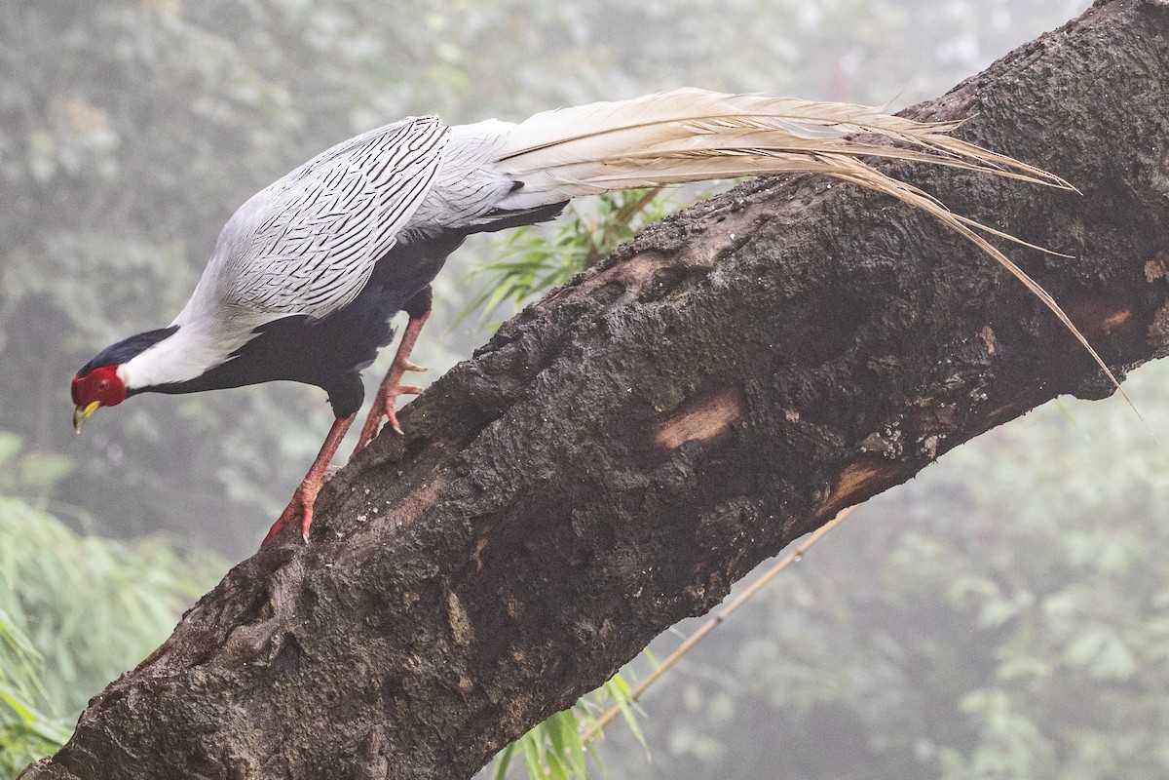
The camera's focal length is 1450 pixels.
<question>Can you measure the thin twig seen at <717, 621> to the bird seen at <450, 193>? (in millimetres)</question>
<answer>585 mm or so.</answer>
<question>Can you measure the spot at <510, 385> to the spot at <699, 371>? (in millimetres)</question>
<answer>161 mm or so.</answer>
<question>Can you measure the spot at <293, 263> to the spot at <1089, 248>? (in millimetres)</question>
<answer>722 mm or so.</answer>
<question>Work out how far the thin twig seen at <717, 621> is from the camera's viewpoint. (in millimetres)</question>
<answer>Depth: 1649 mm.</answer>
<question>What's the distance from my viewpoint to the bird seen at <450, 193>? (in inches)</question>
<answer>About 55.6 in.</answer>
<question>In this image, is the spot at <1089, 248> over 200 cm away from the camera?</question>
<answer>No.</answer>
